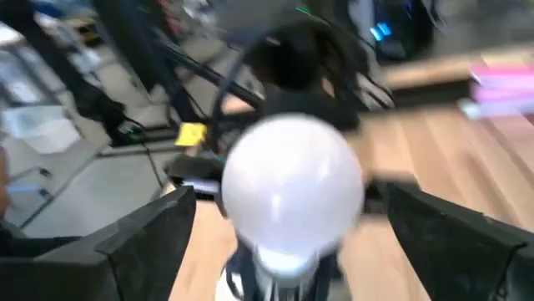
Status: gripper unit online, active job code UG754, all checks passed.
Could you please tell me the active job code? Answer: UG754
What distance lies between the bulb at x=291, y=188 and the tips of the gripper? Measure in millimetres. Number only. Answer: 9
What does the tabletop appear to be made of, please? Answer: Light-coloured wood
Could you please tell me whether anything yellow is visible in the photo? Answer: Yes, a small yellow item.
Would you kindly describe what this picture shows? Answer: A white, rounded light bulb is between the dark jaws of a gripper above a light wooden tabletop, with black equipment and cables blurred in the background.
